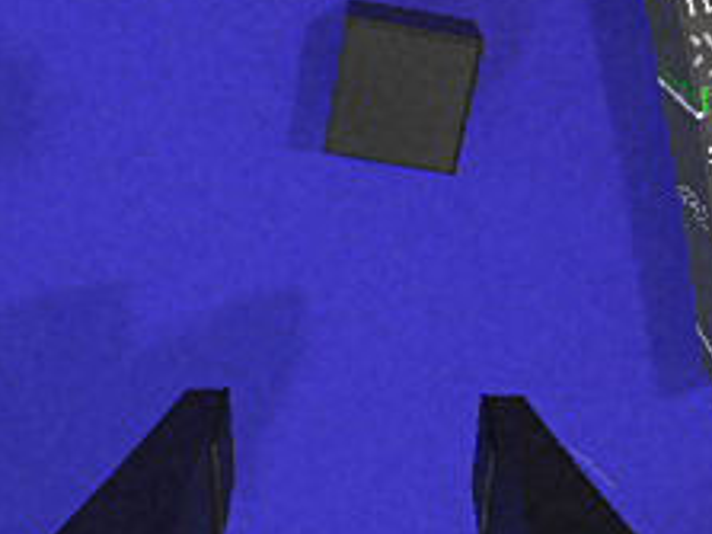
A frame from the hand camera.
Q1. Tell me whether the block at (x=403, y=87) is closer to the camera than point (x=304, y=215). Answer yes or no.
A1. yes

Q2. What is the depth value of point (x=461, y=65)?
A2. 190 mm

Q3. I need to know: is point (x=161, y=340) over 390 mm from the camera? Answer yes or no.
A3. no

